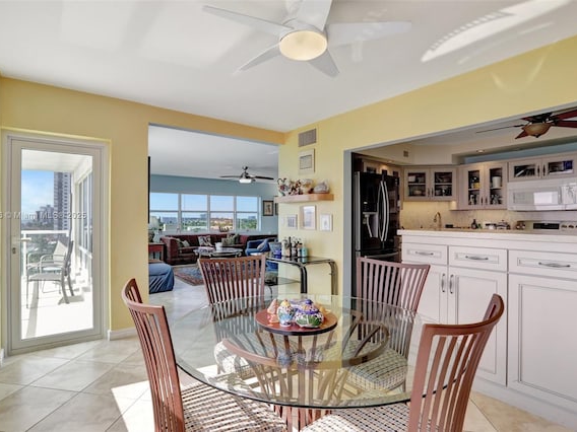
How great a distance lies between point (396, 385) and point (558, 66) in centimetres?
245

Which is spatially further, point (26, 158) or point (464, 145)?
point (464, 145)

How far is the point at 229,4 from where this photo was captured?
1.92m

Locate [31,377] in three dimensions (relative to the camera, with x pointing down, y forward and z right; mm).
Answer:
(1288, 2616, -2040)

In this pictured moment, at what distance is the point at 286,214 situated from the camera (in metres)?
4.88

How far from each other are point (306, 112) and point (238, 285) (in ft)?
7.41

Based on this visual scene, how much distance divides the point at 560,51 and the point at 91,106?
3.98m

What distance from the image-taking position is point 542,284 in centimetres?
228

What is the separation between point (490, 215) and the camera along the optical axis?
563 cm

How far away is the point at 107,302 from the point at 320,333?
2.74 metres

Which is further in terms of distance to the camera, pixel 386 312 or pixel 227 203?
pixel 227 203

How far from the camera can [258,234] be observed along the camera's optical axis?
10.8m

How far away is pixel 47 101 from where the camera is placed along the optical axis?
310 centimetres

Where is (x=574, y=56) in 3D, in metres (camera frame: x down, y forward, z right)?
(-1.08, 2.31, 1.93)

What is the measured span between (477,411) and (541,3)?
8.43 feet

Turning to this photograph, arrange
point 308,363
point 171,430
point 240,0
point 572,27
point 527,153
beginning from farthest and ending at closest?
point 527,153
point 572,27
point 240,0
point 308,363
point 171,430

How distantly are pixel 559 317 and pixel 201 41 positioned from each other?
300 centimetres

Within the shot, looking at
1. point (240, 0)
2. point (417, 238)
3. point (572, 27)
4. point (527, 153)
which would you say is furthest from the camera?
point (527, 153)

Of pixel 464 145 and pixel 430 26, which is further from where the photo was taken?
pixel 464 145

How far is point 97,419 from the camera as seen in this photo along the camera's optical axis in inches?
82.7

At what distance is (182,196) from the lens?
33.1ft

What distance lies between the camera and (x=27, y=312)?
125 inches

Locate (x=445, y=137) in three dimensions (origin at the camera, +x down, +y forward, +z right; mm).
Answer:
(-1195, 5135, 2379)
